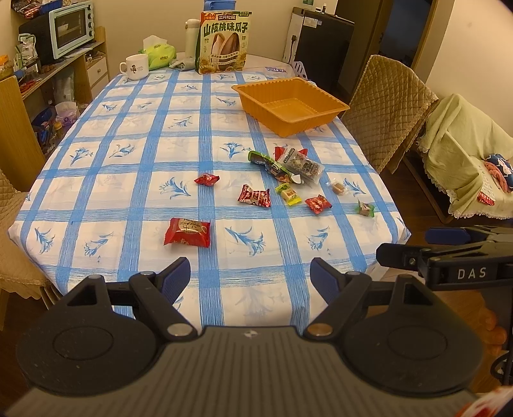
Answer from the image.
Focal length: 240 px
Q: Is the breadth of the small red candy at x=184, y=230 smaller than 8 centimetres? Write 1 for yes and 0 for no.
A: 1
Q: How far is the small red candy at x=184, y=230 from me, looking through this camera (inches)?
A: I'd say 12.8 inches.
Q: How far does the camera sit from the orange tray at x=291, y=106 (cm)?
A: It's 69.0 centimetres away.
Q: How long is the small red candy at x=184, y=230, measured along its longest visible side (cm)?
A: It measures roughly 6.3 centimetres.
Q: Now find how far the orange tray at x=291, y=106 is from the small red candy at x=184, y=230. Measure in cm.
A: Close to 54.3 centimetres.
